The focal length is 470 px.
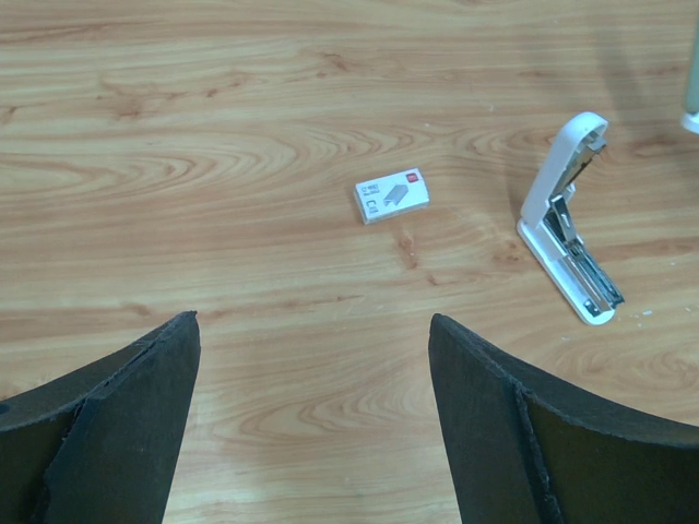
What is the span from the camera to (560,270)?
0.392 m

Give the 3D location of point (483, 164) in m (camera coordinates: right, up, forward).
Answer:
(0.115, 0.085, 0.419)

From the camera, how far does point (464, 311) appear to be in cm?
38.2

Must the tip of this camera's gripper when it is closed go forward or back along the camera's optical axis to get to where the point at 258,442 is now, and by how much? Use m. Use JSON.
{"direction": "forward", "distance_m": 0.182}

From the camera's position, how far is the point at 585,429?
6.7 cm

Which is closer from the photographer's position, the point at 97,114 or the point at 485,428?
the point at 485,428

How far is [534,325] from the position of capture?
1.274ft

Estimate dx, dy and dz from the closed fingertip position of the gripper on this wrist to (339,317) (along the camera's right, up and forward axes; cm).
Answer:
(0.3, -2.4, 21.5)

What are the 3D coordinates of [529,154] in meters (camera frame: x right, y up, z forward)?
(0.158, 0.095, 0.429)

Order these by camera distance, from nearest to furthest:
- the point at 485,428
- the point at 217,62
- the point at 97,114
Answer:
1. the point at 485,428
2. the point at 97,114
3. the point at 217,62

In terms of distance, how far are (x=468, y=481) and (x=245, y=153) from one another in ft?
1.073

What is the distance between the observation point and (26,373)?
1.033ft

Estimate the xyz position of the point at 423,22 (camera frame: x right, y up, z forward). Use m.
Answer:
(0.068, 0.224, 0.447)

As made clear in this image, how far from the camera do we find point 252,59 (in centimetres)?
40.8

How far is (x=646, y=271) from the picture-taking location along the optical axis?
1.373 ft

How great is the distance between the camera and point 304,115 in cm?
40.2

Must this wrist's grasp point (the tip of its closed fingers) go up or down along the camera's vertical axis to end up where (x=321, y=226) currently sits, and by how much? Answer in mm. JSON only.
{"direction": "up", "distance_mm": 47}

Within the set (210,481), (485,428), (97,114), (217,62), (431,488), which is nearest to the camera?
(485,428)

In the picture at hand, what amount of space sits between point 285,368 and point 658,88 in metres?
0.440

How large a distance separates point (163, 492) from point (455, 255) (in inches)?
12.49

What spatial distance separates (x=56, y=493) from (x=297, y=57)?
412mm

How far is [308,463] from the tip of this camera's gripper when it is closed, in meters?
0.223

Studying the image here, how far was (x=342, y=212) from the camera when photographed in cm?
38.5

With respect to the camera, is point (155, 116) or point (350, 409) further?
point (155, 116)

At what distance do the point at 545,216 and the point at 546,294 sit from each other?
67 millimetres

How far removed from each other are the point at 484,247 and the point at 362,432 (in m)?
0.179
